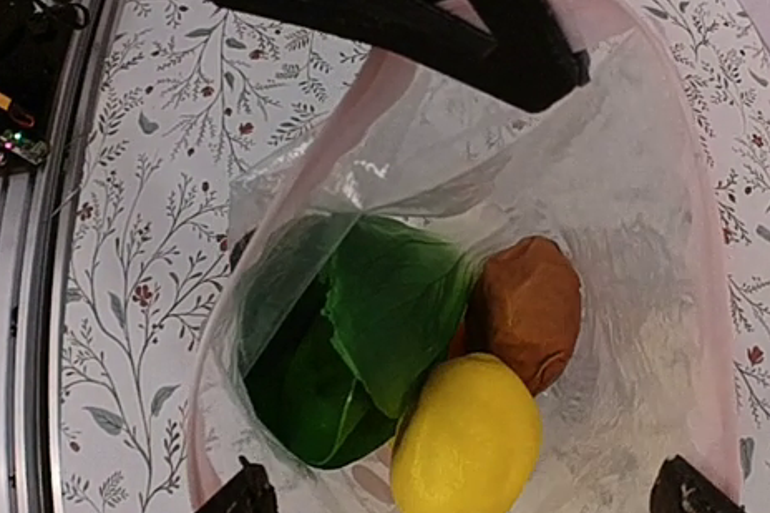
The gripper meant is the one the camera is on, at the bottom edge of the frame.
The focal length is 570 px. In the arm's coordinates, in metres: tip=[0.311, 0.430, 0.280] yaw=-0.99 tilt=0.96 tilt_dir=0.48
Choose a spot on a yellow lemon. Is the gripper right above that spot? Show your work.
Yellow lemon: at (467, 445)
Where the gripper would land: (416, 491)
Gap right in the image ≈ 0.019 m
Gap up in the image ≈ 0.018 m
Image right, in the arm's axes = (cos(yaw), sin(yaw)) = (cos(-0.99), sin(-0.99)) = (0.549, -0.836)
Image up, in the arm's axes = (-sin(yaw), cos(yaw)) = (0.836, 0.549)
Move = gap right · image right + gap up · image up = 0.019 · (0.549, -0.836) + 0.018 · (0.836, 0.549) = (0.025, -0.006) m
New position = tip + move = (0.311, 0.430) + (0.025, -0.006) = (0.336, 0.424) m
Distance to move = √(0.025² + (-0.006)²) = 0.026 m
Lined up (within 0.02 m)? 0.026 ≥ 0.02, so no
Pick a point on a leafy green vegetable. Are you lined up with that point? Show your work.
Leafy green vegetable: at (346, 332)
Where the gripper would land: (416, 491)
Gap right in the image ≈ -0.027 m
Gap up in the image ≈ 0.049 m
Image right, in the arm's axes = (cos(yaw), sin(yaw)) = (cos(-0.99), sin(-0.99)) = (0.549, -0.836)
Image up, in the arm's axes = (-sin(yaw), cos(yaw)) = (0.836, 0.549)
Move = gap right · image right + gap up · image up = -0.027 · (0.549, -0.836) + 0.049 · (0.836, 0.549) = (0.026, 0.049) m
New position = tip + move = (0.311, 0.430) + (0.026, 0.049) = (0.337, 0.479) m
Distance to move = √(0.026² + 0.049²) = 0.055 m
Lined up (within 0.02 m)? 0.055 ≥ 0.02, so no
